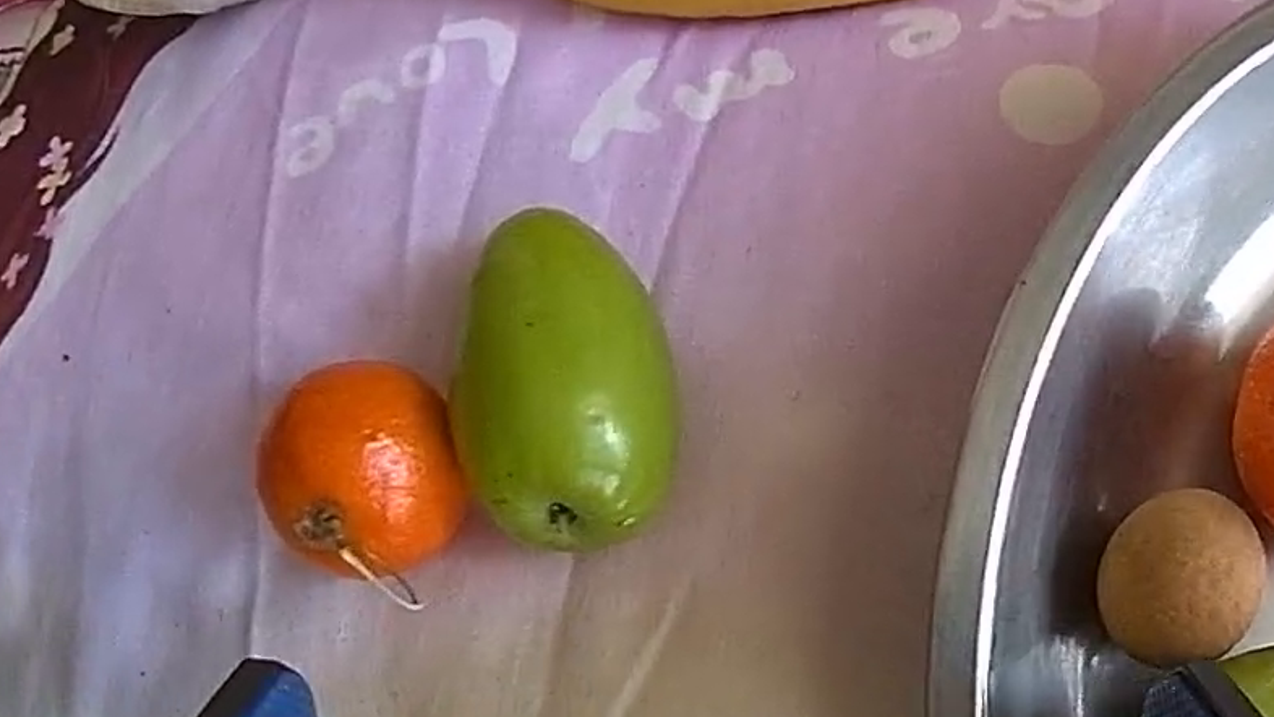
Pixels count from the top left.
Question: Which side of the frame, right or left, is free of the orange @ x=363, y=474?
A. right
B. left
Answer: A.

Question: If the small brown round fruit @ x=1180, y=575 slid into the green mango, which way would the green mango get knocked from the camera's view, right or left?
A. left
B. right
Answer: A.

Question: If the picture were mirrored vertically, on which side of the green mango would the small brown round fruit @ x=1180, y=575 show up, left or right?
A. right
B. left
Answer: A.

